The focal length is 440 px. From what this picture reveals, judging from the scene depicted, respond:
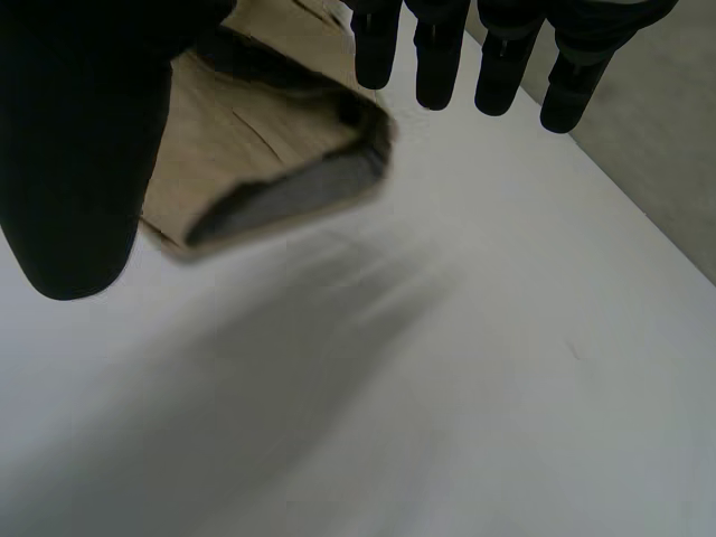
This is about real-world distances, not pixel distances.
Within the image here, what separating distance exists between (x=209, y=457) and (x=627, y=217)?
0.591 metres

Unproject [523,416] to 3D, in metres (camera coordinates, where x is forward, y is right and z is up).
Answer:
(0.289, 0.111, -0.100)

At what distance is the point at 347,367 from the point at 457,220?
0.180m

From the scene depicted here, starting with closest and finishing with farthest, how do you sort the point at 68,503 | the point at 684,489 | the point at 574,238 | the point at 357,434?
the point at 68,503
the point at 357,434
the point at 684,489
the point at 574,238

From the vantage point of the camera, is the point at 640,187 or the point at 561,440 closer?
the point at 561,440

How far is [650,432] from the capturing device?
0.350 meters

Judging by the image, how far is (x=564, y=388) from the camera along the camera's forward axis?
1.064ft

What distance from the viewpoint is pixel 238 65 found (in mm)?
312

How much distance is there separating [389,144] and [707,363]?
415 millimetres

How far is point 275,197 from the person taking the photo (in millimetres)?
278

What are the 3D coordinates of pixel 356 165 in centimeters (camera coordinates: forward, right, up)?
(33.0, 0.2, 7.5)

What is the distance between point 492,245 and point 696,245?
0.429 metres

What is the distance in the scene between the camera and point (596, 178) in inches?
23.53

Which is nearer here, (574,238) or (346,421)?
(346,421)

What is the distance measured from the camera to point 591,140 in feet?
2.125

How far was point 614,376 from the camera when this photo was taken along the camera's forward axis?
0.364m

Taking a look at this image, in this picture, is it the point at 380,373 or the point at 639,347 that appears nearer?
the point at 380,373

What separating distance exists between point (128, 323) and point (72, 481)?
66mm

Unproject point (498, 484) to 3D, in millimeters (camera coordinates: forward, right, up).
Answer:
(251, 83, -127)

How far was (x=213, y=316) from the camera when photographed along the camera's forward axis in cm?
22.1

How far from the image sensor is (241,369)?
0.705 feet

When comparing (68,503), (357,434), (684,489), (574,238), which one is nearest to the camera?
(68,503)

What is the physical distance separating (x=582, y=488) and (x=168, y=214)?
11.87 inches
